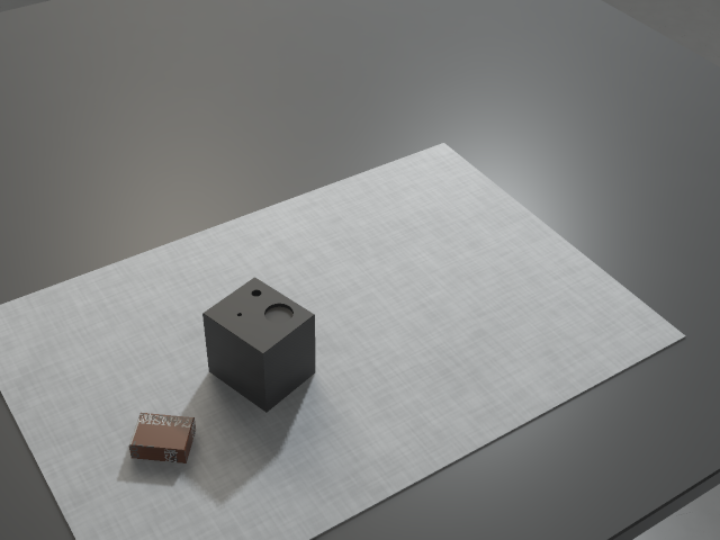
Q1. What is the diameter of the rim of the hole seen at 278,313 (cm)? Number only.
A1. 2.7

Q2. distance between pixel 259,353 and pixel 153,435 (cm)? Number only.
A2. 11.9

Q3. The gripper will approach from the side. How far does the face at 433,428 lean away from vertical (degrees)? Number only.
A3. 90

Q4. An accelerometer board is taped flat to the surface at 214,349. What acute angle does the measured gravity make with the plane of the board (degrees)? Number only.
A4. 0

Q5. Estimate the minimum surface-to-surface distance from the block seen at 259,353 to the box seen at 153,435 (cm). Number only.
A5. 5.8

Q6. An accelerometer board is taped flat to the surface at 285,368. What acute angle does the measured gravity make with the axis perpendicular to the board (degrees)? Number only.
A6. 90

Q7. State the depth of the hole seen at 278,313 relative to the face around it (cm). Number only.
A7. 0.4

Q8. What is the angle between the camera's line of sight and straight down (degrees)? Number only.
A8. 49

